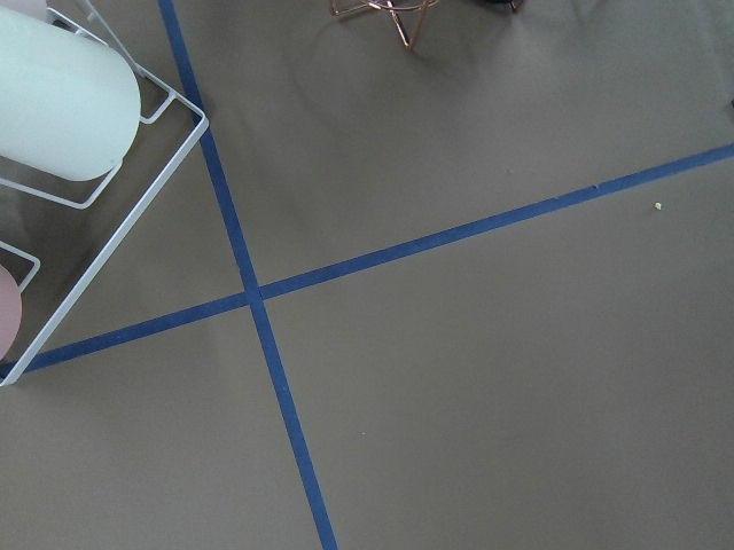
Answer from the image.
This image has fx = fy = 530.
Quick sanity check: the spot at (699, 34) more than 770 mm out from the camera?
no
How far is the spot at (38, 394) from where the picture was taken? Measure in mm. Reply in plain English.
Looks like 361 mm.
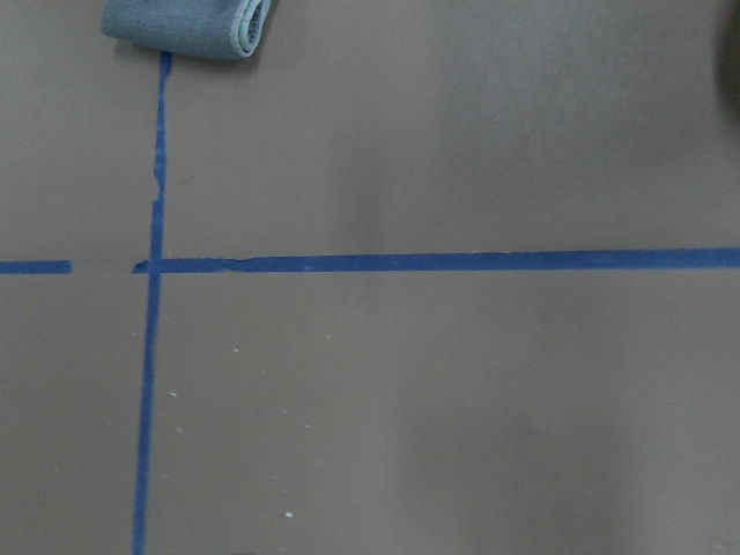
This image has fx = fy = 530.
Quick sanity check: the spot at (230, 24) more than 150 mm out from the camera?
yes
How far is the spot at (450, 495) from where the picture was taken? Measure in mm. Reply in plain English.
Looks like 300 mm.
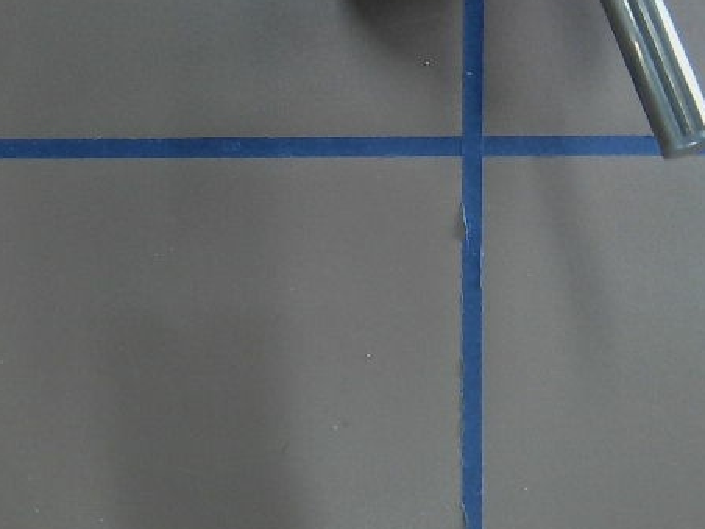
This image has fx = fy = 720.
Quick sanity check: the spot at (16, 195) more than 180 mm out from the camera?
yes
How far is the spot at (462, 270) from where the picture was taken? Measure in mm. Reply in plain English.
Looks like 365 mm.
